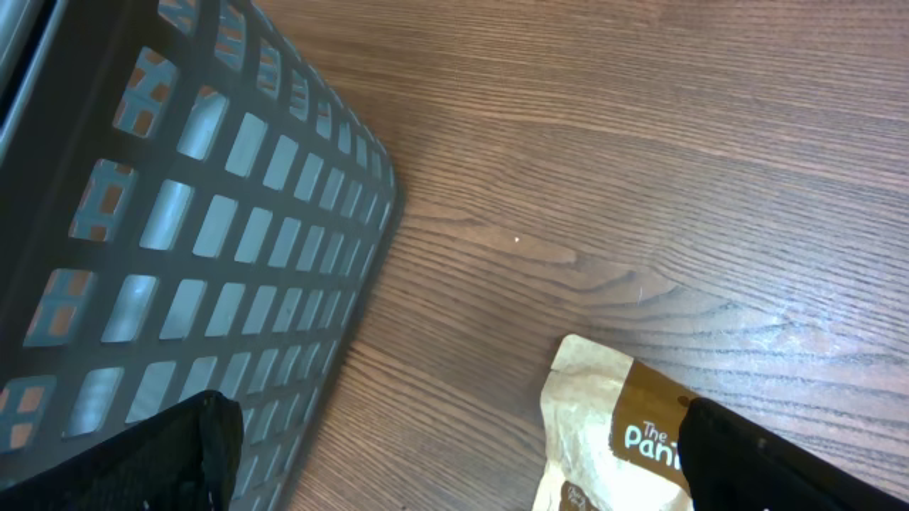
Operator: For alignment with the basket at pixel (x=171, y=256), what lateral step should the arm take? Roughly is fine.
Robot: left: 4 inches
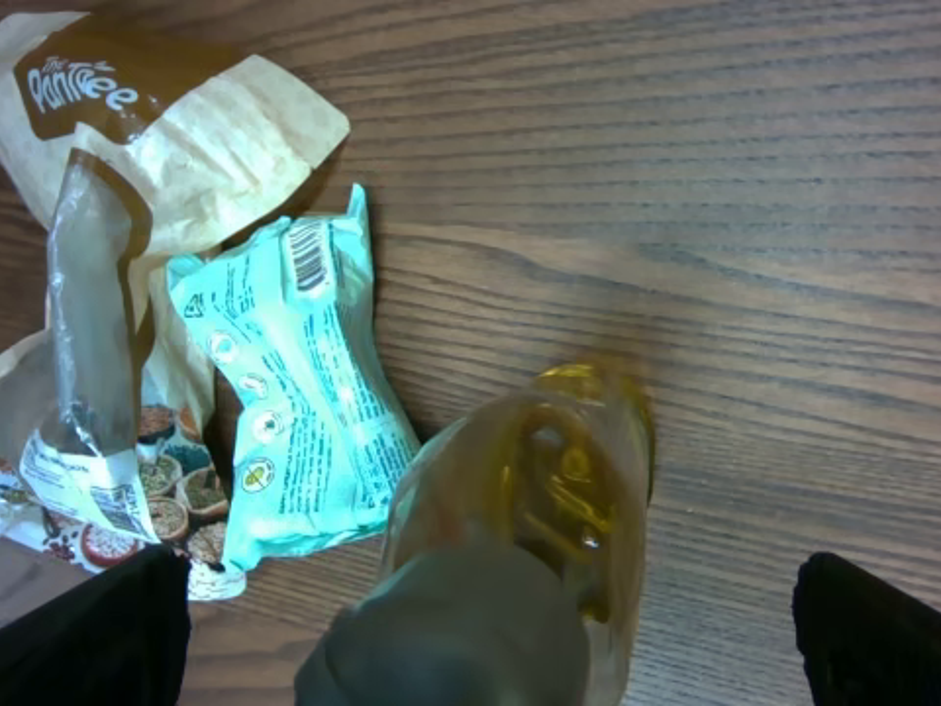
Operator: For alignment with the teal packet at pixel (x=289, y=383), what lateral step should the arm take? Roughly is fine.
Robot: left: 3 inches
